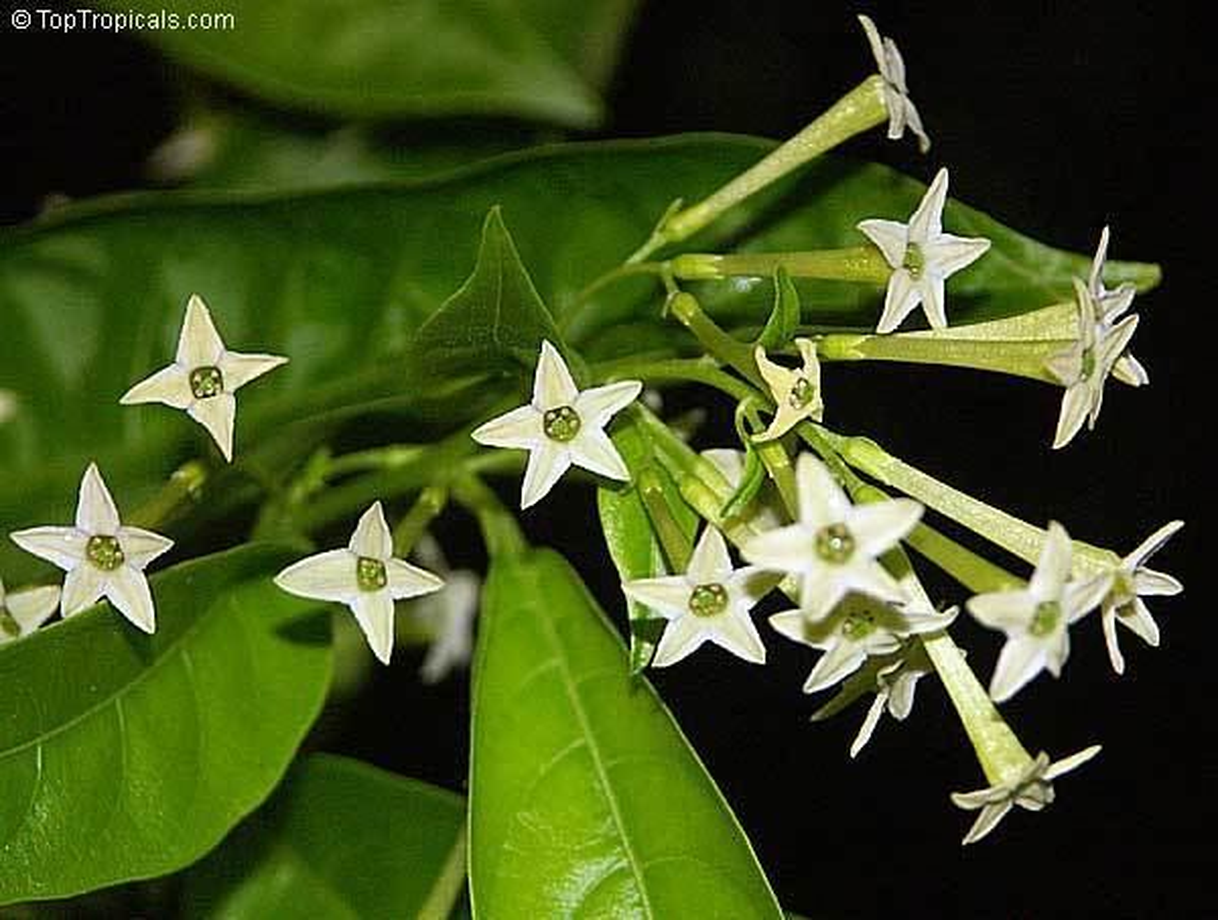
Q: From the camera, how far is the white star-shaped flower at pixel <835, 543> in centimeters? Number only.
A: 16.1
Q: Check: the elongated floral tube at pixel <778, 163> nearer than 10 cm to camera?
A: no
Q: The white flower petal at pixel <321, 577>: more than 9.3 cm from the lens or not?
A: yes
Q: How far into the scene is the glossy green leaf at pixel <642, 533>, counting from the camera in centimeters? Number only.
A: 18.2
Q: What is the Euclidean distance between the white flower petal at pixel <321, 577> and the white star-shaped flower at pixel <835, 543> in centimeters? Number only.
A: 3.9
